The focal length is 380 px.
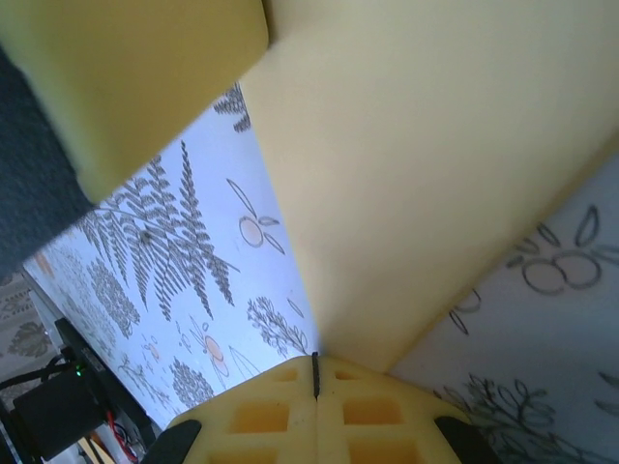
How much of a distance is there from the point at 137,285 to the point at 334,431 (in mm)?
144

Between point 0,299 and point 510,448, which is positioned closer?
point 510,448

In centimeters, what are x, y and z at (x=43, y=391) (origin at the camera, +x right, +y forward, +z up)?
(-23.6, 32.7, -14.1)

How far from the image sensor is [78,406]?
331 mm

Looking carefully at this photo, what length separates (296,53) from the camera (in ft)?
0.21

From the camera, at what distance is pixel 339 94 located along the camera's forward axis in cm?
6.0

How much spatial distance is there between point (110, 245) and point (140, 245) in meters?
0.04

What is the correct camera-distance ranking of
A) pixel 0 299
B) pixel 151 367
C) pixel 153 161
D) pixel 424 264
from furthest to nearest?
pixel 0 299
pixel 151 367
pixel 153 161
pixel 424 264

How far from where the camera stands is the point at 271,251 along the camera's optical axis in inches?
3.56

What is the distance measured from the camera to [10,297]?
56.4 cm

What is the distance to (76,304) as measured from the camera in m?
0.32

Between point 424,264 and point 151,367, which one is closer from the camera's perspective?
point 424,264

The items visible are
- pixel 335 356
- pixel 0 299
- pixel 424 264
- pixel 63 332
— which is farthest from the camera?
pixel 0 299

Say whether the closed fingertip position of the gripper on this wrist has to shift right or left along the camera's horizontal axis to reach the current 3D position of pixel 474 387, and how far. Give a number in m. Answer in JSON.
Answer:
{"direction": "right", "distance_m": 0.027}

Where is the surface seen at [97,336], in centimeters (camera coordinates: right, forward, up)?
(-17.9, 31.1, -8.7)

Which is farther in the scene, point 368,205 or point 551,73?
point 368,205

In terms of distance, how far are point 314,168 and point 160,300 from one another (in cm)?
11.9

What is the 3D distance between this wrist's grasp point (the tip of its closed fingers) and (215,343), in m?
0.06

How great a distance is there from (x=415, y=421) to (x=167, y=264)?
10.7 cm

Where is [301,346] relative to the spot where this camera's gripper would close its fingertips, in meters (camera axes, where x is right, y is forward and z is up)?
(-0.004, 0.004, 0.006)

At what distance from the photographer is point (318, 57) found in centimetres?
6.1

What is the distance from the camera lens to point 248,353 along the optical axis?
0.399ft

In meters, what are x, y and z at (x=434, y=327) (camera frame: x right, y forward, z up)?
(0.021, 0.066, -0.017)

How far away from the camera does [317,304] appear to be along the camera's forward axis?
0.282 ft

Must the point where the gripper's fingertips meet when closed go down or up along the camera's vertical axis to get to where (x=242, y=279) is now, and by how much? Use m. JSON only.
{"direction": "up", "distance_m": 0.022}

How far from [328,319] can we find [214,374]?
0.285ft
